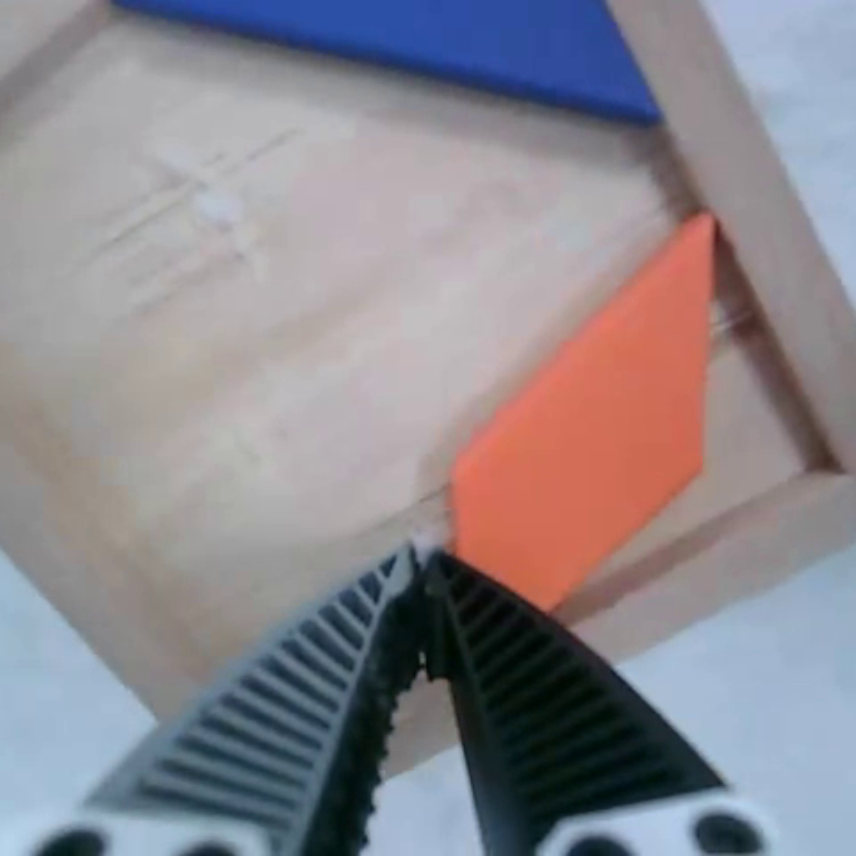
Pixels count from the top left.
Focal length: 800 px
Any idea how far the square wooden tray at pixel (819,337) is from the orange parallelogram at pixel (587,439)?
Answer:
3.4 centimeters
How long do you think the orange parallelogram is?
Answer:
4.8 centimeters
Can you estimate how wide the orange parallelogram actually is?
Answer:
2.8 centimeters
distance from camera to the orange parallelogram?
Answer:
11.4 centimeters
